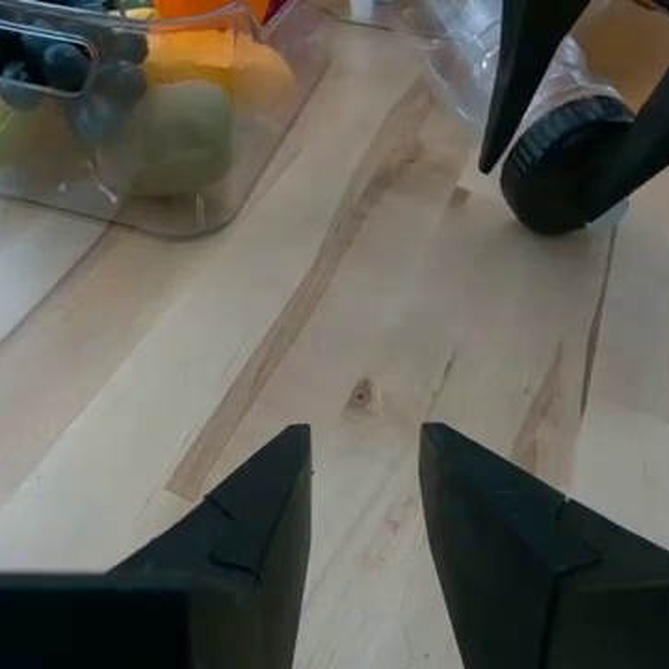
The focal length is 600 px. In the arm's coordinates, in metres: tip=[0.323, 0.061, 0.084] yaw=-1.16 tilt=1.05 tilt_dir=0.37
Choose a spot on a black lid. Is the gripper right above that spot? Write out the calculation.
Black lid: pixel (560, 151)
Where the gripper would land: (327, 611)
Offset right in the picture ≈ 0.100 m
Offset up in the picture ≈ 0.178 m
Picture right, in the arm's axes = (cos(yaw), sin(yaw)) = (cos(-1.16), sin(-1.16)) = (0.399, -0.917)
Picture up, in the arm's axes = (-sin(yaw), cos(yaw)) = (0.917, 0.399)
Move = offset right × picture right + offset up × picture up = 0.100 × (0.399, -0.917) + 0.178 × (0.917, 0.399) = (0.203, -0.021) m
Target = tip + move = (0.323, 0.061) + (0.203, -0.021) = (0.526, 0.040) m
Distance to move = √(0.203² + (-0.021)²) = 0.204 m
Lined up (within 0.02 m)? 0.204 ≥ 0.02, so no
